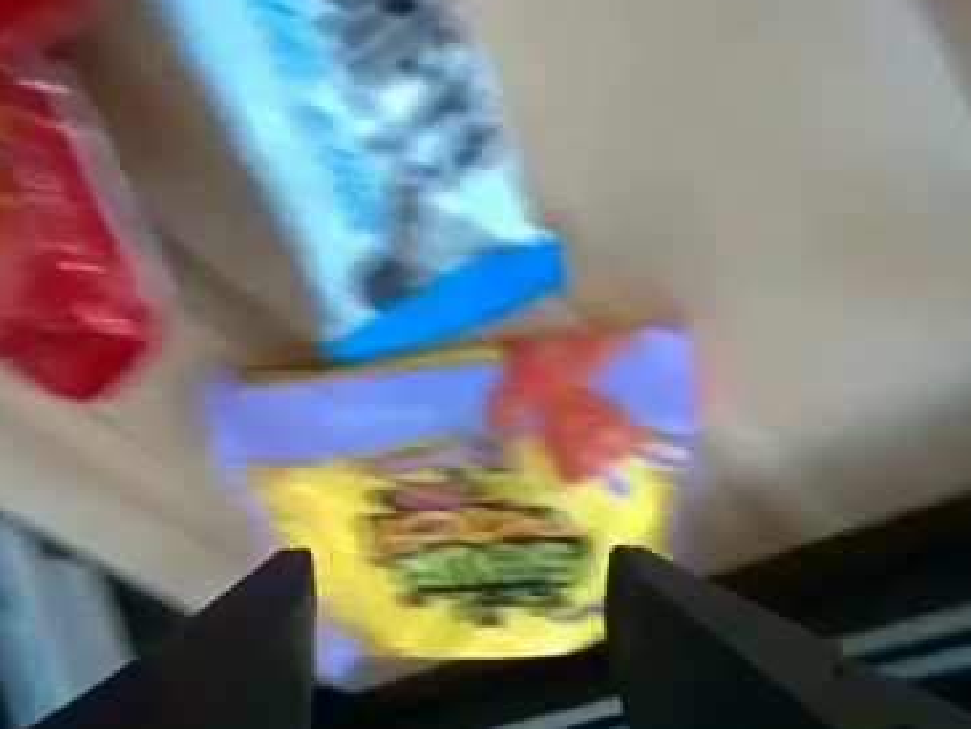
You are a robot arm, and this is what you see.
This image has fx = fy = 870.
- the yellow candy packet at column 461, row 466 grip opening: 70 mm.
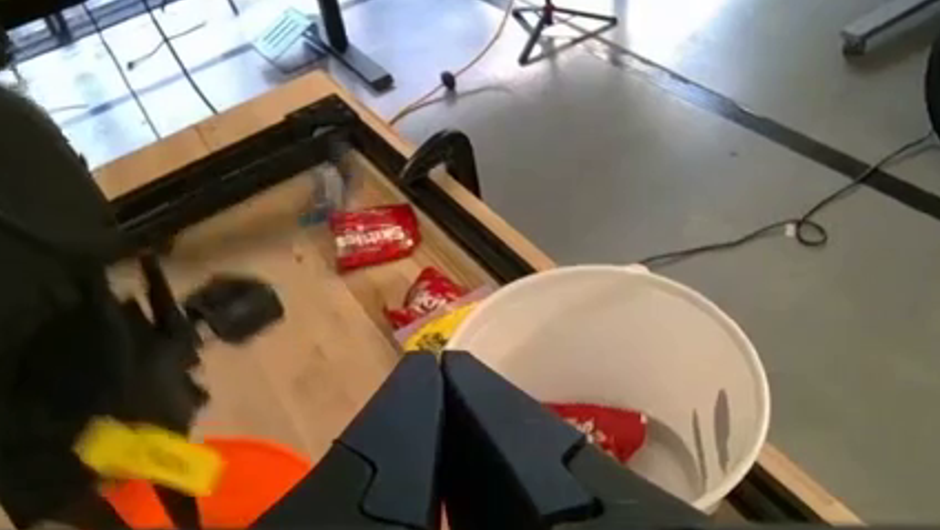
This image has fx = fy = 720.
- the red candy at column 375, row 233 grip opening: 70 mm.
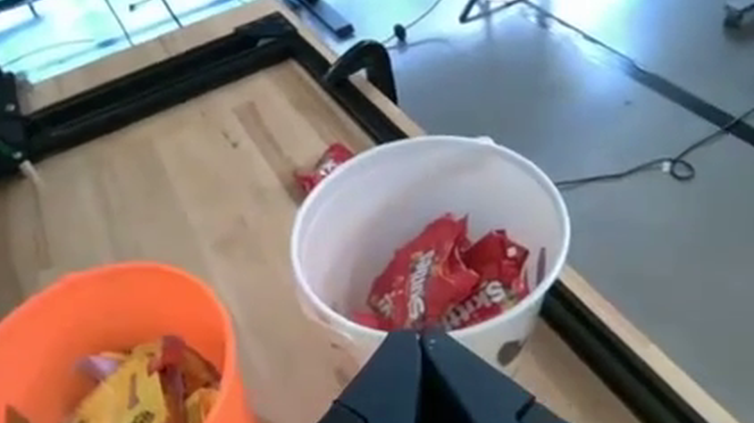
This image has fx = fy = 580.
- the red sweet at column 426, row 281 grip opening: 63 mm.
